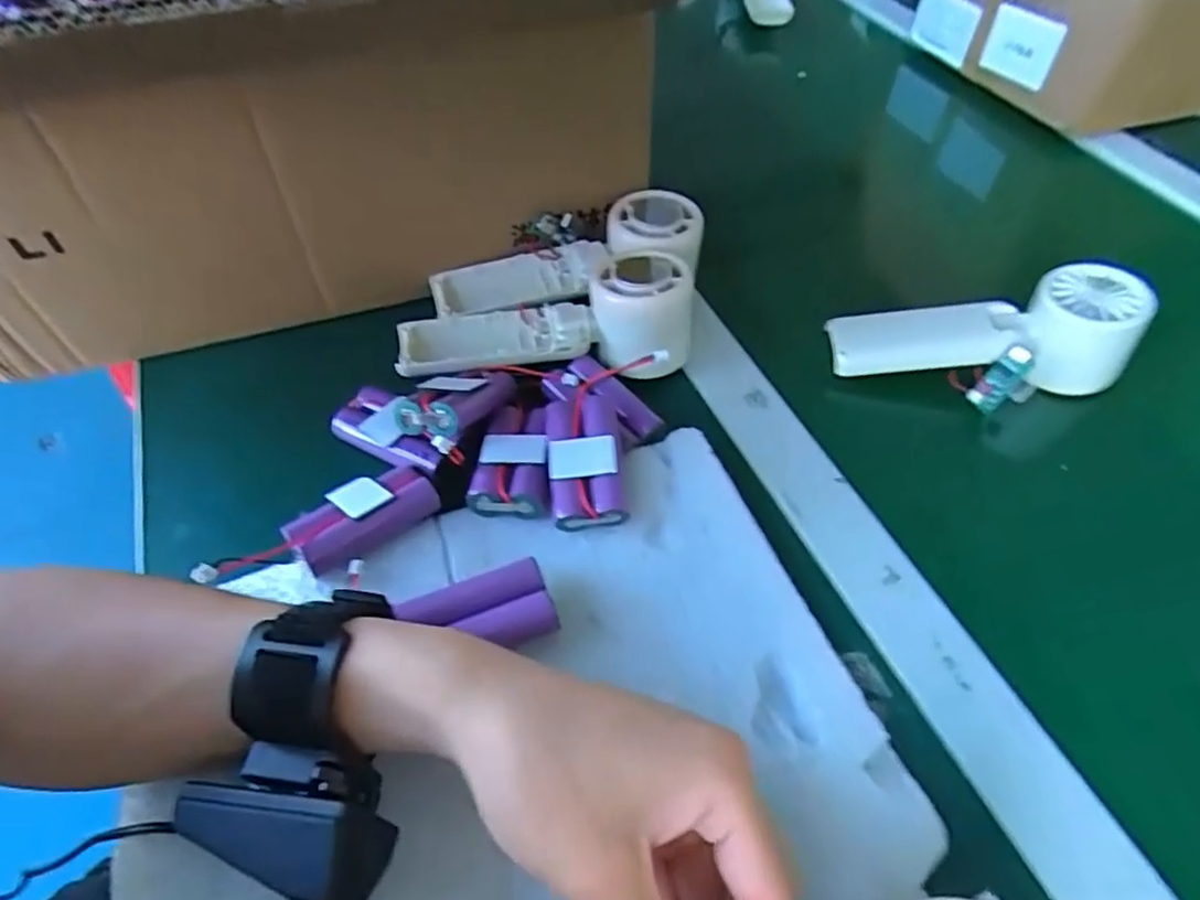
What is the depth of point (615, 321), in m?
0.377
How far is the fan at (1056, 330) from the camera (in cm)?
41.5
